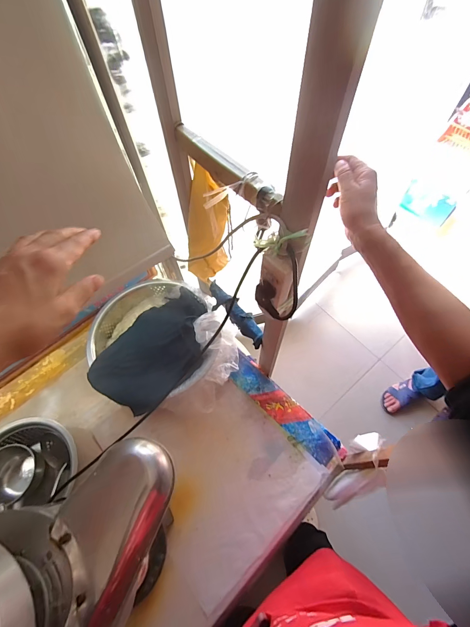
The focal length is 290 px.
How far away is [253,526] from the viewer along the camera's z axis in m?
0.761

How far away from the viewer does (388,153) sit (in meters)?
1.795

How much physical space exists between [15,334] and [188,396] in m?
0.728

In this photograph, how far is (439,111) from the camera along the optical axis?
1473 millimetres

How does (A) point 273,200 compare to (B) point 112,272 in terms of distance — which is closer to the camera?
(A) point 273,200

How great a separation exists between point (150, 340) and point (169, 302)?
0.467 feet

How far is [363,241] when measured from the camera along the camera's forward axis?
1.273 feet

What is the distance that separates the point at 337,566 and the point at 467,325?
63.9 centimetres

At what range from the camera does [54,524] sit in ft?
1.294

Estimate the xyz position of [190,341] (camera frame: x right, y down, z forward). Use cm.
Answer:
(-14.0, 8.7, 90.7)

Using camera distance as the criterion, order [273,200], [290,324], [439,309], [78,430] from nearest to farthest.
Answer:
[439,309] → [273,200] → [78,430] → [290,324]

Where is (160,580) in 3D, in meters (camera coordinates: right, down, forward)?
(-0.180, 0.644, 0.701)

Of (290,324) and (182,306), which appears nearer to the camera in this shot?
(182,306)

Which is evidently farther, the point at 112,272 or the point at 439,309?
the point at 112,272

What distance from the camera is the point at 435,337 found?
349mm

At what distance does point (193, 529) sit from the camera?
75.9 centimetres

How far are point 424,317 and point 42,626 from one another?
0.594 m

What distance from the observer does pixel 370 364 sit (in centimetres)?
151.1

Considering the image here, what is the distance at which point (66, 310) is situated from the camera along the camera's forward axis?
9.67 inches

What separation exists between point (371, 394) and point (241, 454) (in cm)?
88.8

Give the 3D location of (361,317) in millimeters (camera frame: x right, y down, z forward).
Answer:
(700, 21, 1591)

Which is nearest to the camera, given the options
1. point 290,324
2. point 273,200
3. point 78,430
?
point 273,200

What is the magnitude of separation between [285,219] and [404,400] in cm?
130.0
